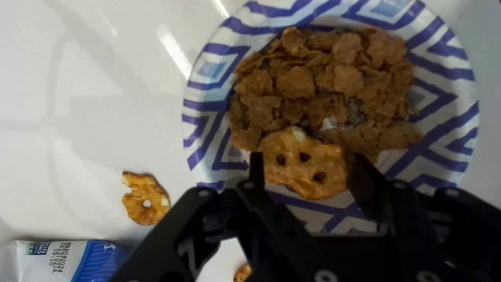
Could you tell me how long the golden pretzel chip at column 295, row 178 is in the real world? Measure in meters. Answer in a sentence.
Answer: The object referred to as the golden pretzel chip at column 295, row 178 is roughly 0.054 m long.
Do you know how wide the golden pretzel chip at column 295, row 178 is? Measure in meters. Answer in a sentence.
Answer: The golden pretzel chip at column 295, row 178 is approximately 0.034 m in width.
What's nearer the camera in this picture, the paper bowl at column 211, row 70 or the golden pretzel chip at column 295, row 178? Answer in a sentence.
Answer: Comparing the paper bowl at column 211, row 70 with the golden pretzel chip at column 295, row 178, the nearer to the camera is the paper bowl.
